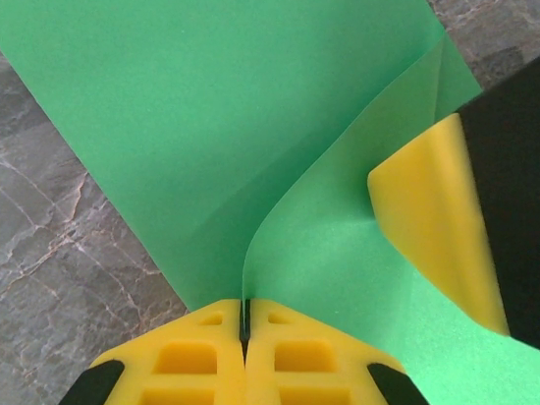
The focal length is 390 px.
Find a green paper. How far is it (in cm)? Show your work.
Location: (199, 68)
Edge pixels: (144, 244), (441, 27)
Apparent size = √((441 - 144)² + (244 - 27)²) = 368 px
Real size ≈ 9.4 cm
Depth = focal length × real size / apparent size = 390 × 9.4 / 368 = 10.0 cm
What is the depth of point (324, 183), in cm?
9.5
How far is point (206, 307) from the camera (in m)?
0.085
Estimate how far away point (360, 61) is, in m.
0.098
